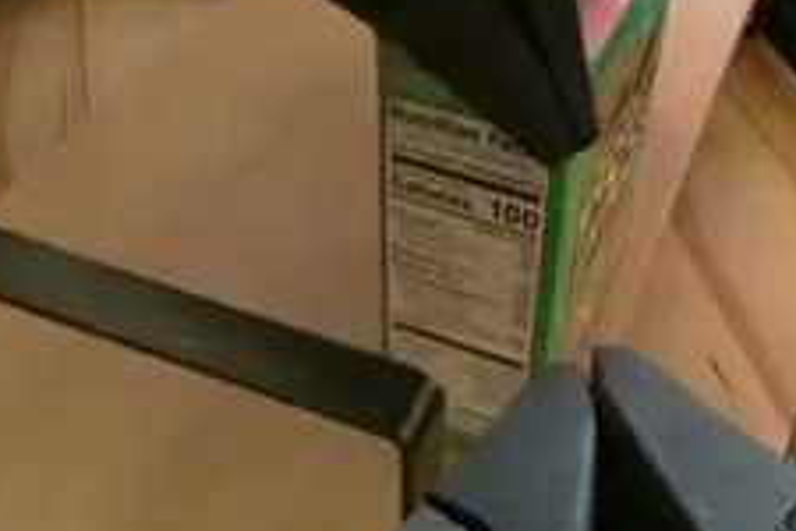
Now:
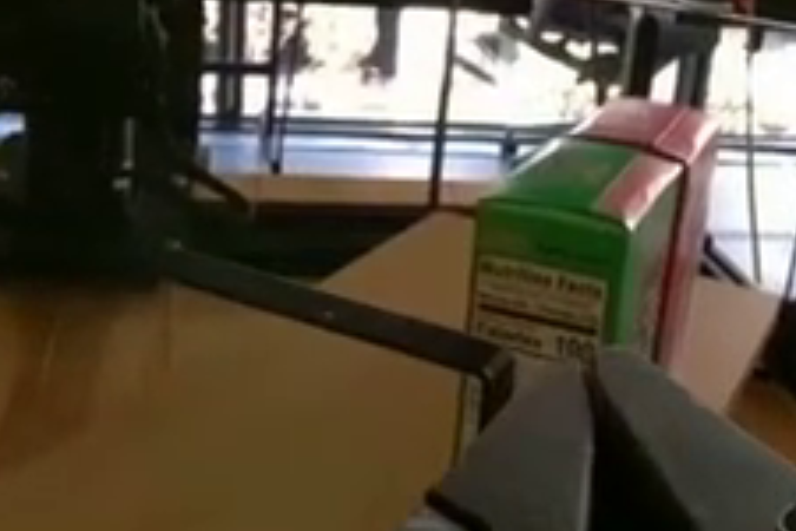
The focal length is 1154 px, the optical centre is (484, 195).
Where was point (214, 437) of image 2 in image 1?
[135, 209]
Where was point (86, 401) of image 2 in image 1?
out of view
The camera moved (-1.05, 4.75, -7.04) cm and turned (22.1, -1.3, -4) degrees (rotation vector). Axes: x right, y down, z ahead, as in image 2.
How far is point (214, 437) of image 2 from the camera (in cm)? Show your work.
Match in image 1: (135, 209)
Lens distortion: small
Corrected for the turn = (135, 209) rotated by (-22.1, 1.3, 4) degrees = (121, 651)
Shift in y = 651 - 437 = 214 px
Pixels from centre = 651 - 195 = 456 px
Depth = (focal length × move down - pixels from centre × move ahead) / shift = (1154 × 4.75 - 456 × (-7.04)) / 214 = (5481.5 - (-3210.24)) / 214 = 8691.74 / 214 = 40.6 cm
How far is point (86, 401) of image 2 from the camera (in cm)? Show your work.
Match in image 1: out of view, so can't triangulate
Estimated depth ≈ 50.7 cm
